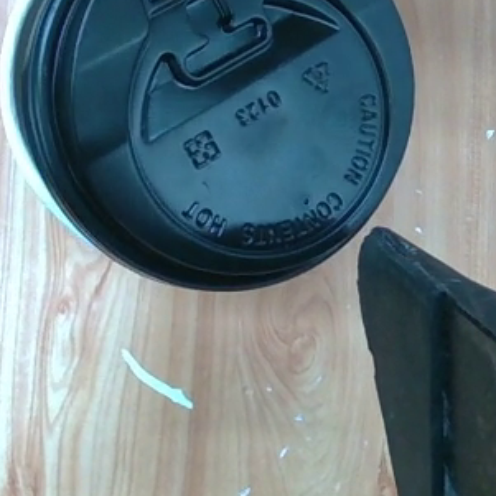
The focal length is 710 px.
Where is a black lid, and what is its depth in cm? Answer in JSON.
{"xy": [218, 106], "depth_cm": 14.9}
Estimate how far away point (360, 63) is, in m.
0.154
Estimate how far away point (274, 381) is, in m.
0.271
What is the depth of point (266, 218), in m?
0.150
